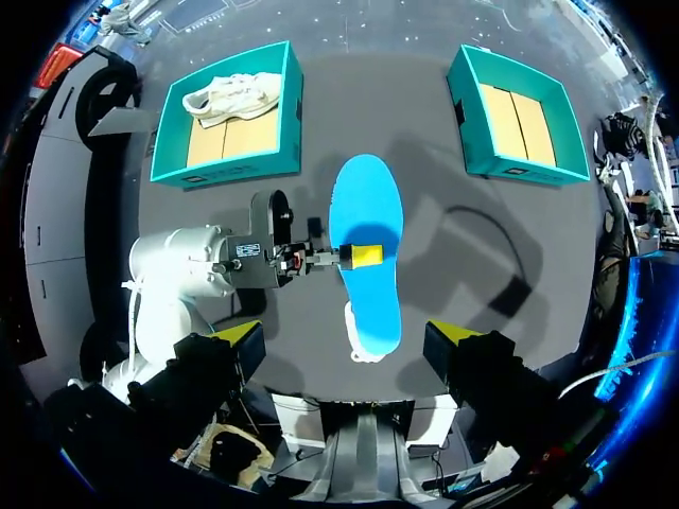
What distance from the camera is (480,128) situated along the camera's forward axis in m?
0.358

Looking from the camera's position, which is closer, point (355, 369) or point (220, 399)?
point (220, 399)

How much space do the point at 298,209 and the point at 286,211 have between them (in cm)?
24.6

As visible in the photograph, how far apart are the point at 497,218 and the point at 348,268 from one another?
17.54 inches

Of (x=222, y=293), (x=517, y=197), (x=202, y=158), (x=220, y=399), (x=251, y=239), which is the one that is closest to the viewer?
(x=220, y=399)

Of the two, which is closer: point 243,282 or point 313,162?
point 243,282

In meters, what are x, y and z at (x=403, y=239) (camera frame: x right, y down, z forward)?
(0.132, -0.012, 0.489)

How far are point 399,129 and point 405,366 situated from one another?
23.14 inches

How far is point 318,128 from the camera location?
0.488 meters

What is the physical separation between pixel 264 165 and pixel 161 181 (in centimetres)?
29.4

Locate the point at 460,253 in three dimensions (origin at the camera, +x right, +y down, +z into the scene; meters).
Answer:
(0.274, 0.023, 0.479)

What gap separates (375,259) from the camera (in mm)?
254

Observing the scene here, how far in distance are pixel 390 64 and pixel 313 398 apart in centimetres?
96.0

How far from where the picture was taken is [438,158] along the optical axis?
46.9 cm

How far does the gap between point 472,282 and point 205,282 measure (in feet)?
1.779

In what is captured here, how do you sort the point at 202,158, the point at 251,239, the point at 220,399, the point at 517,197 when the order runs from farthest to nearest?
1. the point at 202,158
2. the point at 517,197
3. the point at 251,239
4. the point at 220,399

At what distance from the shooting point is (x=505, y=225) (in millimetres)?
462

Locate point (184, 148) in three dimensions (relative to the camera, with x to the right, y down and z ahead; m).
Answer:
(-0.472, -0.281, 0.496)

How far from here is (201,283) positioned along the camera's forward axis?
233 mm

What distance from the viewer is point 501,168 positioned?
0.382 m

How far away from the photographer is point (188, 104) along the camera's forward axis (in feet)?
1.285

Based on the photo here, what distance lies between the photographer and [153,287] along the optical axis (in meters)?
0.221

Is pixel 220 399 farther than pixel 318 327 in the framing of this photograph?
No
